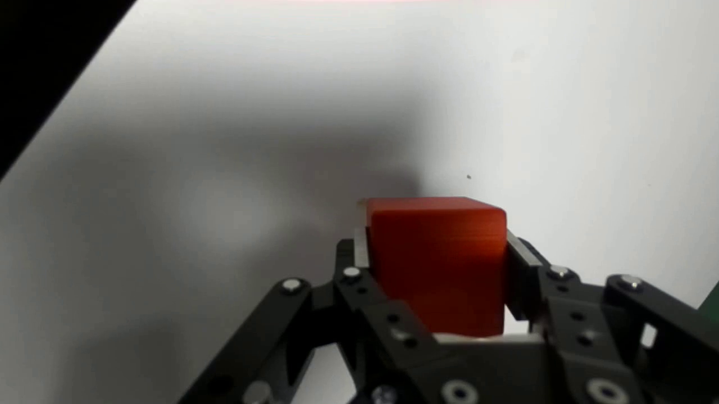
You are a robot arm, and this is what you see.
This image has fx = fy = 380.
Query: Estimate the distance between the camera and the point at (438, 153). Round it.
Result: 26 centimeters
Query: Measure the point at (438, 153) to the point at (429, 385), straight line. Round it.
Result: 21 centimeters
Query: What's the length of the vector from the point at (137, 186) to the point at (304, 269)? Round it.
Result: 11 centimeters
